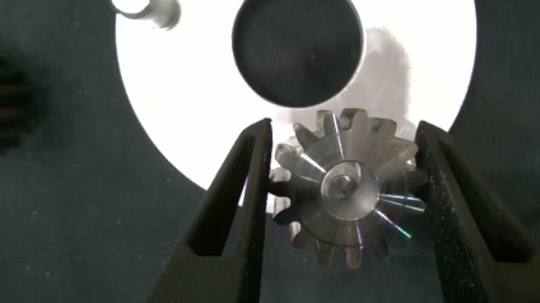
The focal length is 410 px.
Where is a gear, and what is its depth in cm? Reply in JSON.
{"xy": [347, 177], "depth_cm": 10.7}
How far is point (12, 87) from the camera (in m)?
0.155
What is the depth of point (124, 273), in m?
0.176
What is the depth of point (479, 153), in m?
0.173
